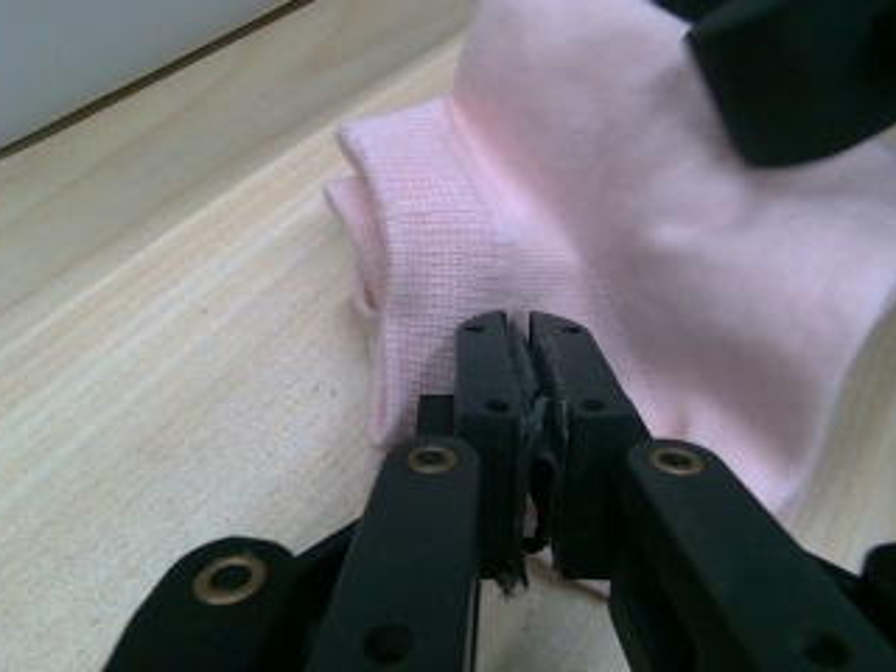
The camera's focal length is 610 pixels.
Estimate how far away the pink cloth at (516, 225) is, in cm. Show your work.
Actual size ~ 8.4 cm
Edge pixels: (343, 132), (836, 398)
Apparent size = sqrt((836 - 343)**2 + (398 - 132)**2) = 560 px
Distance from the camera = focal length * actual size / apparent size = 610 * 8.4 / 560 = 9.2 cm
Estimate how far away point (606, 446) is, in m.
0.071
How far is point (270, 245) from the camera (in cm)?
13.4
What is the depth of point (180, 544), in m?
0.101
